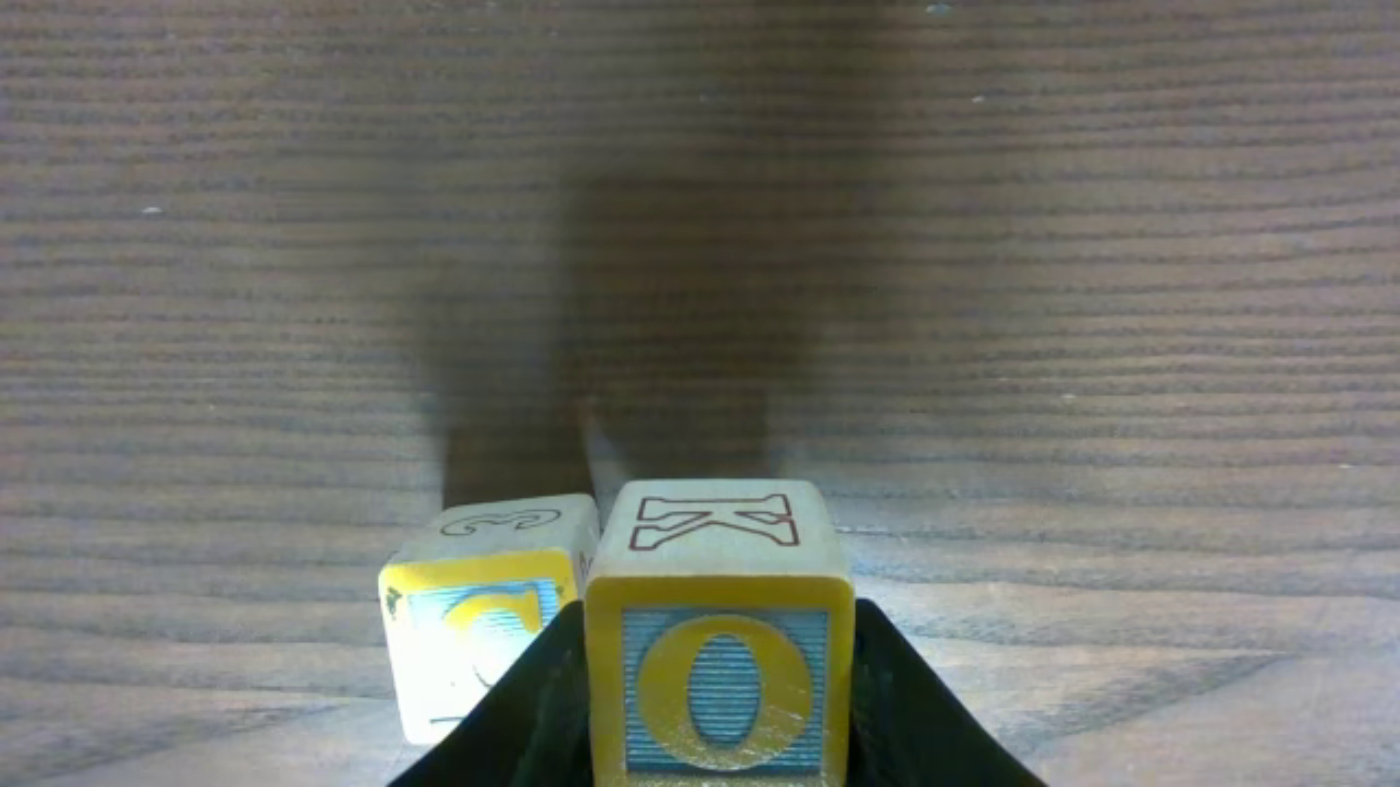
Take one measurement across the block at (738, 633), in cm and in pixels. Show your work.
Real size ≈ 2.9 cm
Edge pixels: (587, 633), (852, 633)
Size in the image = 852 - 587 = 265 px
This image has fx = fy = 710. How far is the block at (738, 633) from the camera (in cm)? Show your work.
Depth = focal length · real size / size in the image = 710 · 2.9 / 265 = 7.8 cm
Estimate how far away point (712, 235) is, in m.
0.130
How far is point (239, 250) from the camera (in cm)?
12.8
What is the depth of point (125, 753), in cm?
14.2
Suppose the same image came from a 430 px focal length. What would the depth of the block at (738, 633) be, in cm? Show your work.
Depth = focal length · real size / size in the image = 430 · 2.9 / 265 = 4.7 cm
